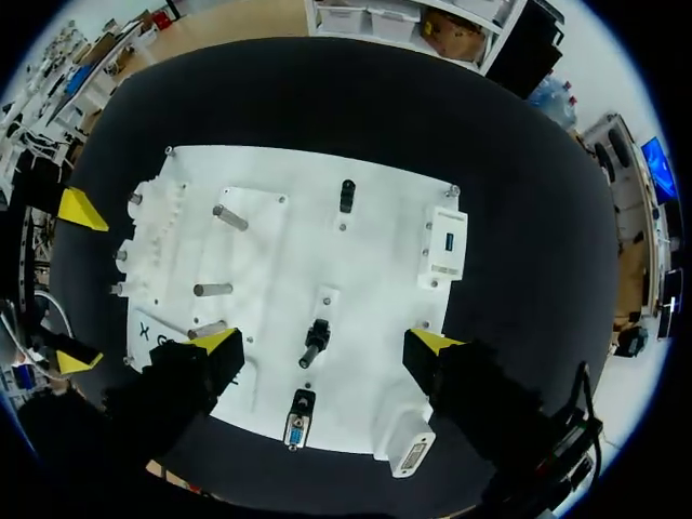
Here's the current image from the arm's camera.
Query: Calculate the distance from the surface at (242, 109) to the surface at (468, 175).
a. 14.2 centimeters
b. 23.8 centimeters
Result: b
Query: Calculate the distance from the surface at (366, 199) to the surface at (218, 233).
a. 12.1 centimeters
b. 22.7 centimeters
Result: a
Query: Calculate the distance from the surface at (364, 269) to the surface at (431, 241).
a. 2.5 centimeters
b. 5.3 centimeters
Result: b
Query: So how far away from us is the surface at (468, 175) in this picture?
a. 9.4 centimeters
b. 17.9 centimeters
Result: b
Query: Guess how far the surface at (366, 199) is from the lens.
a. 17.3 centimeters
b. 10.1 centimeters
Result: a
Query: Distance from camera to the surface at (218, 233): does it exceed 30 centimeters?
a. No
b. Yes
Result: a
